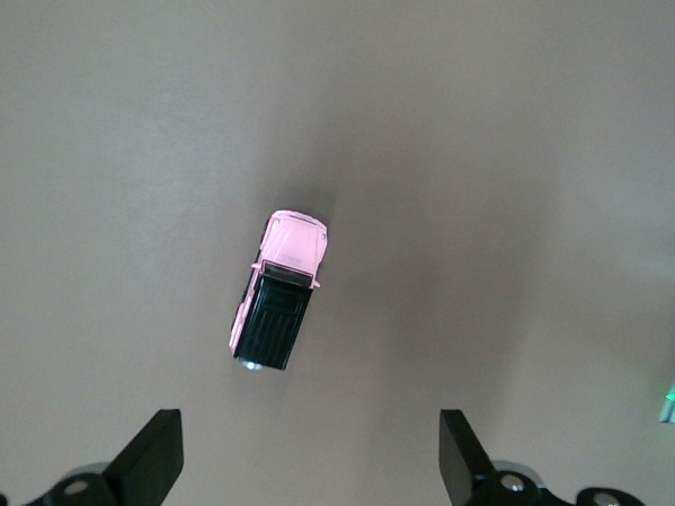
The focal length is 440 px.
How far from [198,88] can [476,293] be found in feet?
1.013

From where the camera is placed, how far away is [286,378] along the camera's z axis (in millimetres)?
402

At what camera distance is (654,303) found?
475 millimetres

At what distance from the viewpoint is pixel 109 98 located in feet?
1.086

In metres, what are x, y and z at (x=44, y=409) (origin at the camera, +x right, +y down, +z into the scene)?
(-0.244, 0.130, 0.362)

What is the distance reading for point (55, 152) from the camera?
0.330 metres

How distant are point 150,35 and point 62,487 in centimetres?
32.5

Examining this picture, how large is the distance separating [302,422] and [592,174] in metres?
0.372

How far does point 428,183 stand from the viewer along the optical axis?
1.298ft

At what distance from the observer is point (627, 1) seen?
40.3 cm

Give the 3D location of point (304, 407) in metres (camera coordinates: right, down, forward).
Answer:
(-0.031, 0.145, 0.411)

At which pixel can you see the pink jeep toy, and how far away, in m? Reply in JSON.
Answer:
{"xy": [278, 303], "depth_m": 0.341}

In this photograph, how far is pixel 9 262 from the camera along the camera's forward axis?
0.337 m

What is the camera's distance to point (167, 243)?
35.9 cm

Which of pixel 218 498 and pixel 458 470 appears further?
pixel 218 498

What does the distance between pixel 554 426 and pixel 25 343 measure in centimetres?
52.0

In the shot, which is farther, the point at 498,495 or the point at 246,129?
the point at 246,129

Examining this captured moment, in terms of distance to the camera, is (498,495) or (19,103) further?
(19,103)
